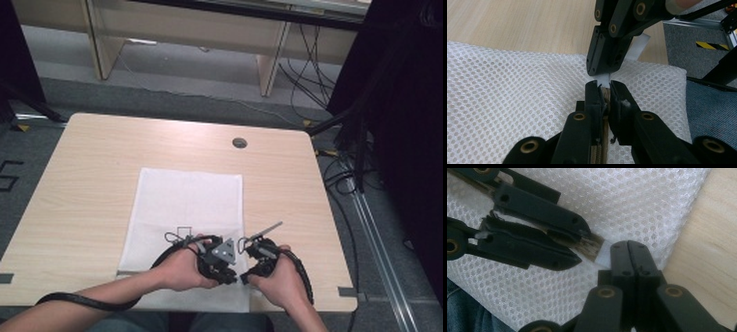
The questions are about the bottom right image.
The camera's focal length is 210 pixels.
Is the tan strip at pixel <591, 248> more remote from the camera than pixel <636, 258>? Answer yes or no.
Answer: Yes.
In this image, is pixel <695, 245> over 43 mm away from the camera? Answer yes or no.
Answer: Yes.
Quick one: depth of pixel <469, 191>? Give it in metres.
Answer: Roughly 0.140 m.
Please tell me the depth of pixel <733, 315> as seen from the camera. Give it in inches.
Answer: Somewhere near 4.0 in.
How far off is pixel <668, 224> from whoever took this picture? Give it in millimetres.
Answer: I'd say 104 mm.
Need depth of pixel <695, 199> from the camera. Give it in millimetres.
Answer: The camera is 100 mm from pixel <695, 199>.
